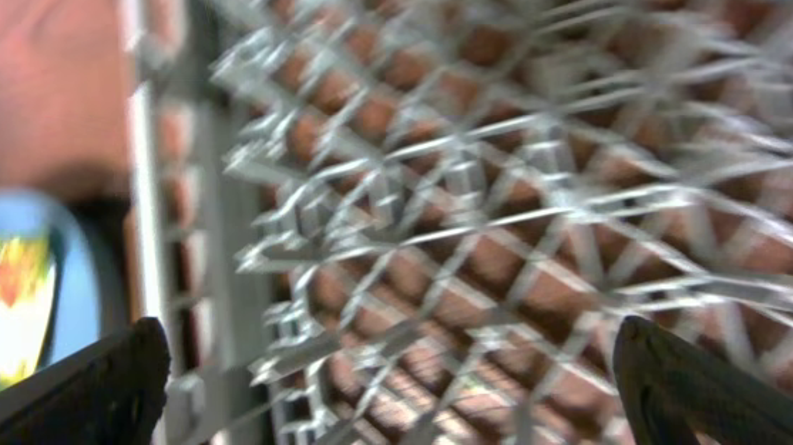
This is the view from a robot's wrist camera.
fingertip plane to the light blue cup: 9.8 in.
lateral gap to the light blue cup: Left by 11.7 in.
